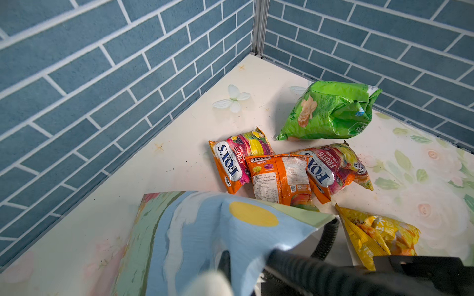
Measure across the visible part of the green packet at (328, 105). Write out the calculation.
Real size ≈ 11.7 cm
Opposite edges: (328, 81), (329, 138)
Apparent size = √((329 - 328)² + (138 - 81)²) = 57 px
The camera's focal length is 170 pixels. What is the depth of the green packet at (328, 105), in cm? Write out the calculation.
Distance = focal length · real size / apparent size = 170 · 11.7 / 57 = 34.9 cm
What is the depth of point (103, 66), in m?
0.300
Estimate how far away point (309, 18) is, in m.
0.493
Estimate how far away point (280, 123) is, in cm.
46.4
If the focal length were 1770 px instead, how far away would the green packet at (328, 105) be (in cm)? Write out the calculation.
Distance = focal length · real size / apparent size = 1770 · 11.7 / 57 = 363.3 cm
